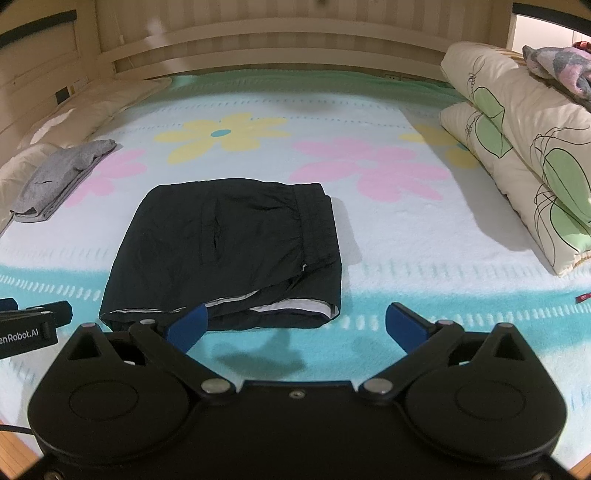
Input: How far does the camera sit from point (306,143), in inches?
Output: Approx. 22.3 in.
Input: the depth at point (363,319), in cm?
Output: Approx. 29.2 cm.
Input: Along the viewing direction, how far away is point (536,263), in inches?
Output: Approx. 13.4 in.
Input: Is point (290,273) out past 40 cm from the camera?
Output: Nope.
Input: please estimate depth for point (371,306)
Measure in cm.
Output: Approx. 30.3 cm.
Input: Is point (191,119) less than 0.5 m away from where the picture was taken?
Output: Nope.
